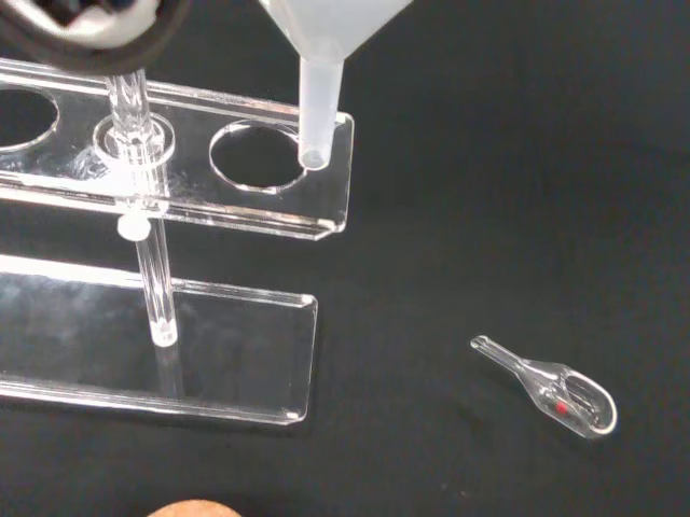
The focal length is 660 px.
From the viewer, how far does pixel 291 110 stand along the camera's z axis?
331mm

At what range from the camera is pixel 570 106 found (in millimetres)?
674

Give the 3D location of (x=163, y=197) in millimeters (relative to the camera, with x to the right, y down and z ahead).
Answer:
(-80, -27, 287)

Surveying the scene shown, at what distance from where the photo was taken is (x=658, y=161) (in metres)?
0.64

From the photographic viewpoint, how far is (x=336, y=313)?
0.48 m

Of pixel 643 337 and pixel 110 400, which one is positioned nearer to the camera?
pixel 110 400

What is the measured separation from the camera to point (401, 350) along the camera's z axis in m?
0.47

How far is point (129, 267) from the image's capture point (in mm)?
478

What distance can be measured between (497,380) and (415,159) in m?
0.22

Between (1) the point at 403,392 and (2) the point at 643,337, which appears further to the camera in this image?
(2) the point at 643,337

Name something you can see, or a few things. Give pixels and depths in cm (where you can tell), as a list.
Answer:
- black cloth (518, 162): 61.1 cm
- small clear glass scoop (550, 391)
- clear acrylic funnel stand (195, 173)

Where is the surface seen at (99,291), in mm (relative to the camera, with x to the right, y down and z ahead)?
(-173, 22, 462)

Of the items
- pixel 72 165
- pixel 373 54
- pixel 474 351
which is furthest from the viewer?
pixel 373 54

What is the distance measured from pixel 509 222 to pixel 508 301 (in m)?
0.08

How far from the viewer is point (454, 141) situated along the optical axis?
2.019 feet

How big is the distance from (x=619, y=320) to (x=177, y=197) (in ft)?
1.23

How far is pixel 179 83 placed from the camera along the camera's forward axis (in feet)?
1.98

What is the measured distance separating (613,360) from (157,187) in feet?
1.20
